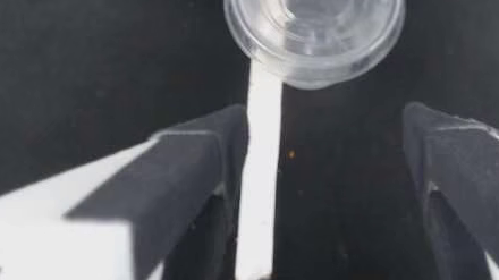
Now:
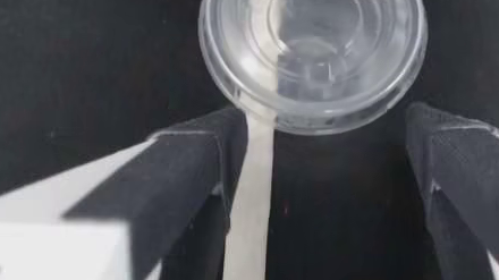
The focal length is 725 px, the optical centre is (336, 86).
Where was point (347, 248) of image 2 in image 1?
[339, 188]
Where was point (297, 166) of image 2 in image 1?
[299, 123]
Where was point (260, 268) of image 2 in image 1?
[269, 202]
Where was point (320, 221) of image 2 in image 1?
[317, 167]
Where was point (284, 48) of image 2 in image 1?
[289, 22]
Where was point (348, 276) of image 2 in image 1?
[340, 209]
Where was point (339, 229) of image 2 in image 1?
[333, 173]
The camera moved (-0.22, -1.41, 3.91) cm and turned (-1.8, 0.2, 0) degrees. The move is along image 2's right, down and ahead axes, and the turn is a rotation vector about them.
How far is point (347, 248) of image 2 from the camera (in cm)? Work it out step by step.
Same point in image 1: (339, 188)
Lens distortion: small
Without the rotation = (339, 188) rotated by (1.8, -0.2, 0) degrees = (336, 165)
Parallax in y = 165 - 248 = -83 px
Pixels from centre = 165 - 86 = 79 px
Depth = (focal length × move down - pixels from centre × move ahead) / parallax = (725 × (-1.41) - 79 × 3.91) / (-83) = (-1022.25 - 308.89) / (-83) = -1331.14 / (-83) = 16.0 cm
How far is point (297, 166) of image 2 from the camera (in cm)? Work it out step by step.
Same point in image 1: (299, 123)
Lens distortion: small
Without the rotation = (299, 123) rotated by (1.8, -0.2, 0) degrees = (297, 100)
Parallax in y = 100 - 166 = -66 px
Pixels from centre = 100 - 86 = 14 px
Depth = (focal length × move down - pixels from centre × move ahead) / parallax = (725 × (-1.41) - 14 × 3.91) / (-66) = (-1022.25 - 54.74) / (-66) = -1076.99 / (-66) = 16.3 cm
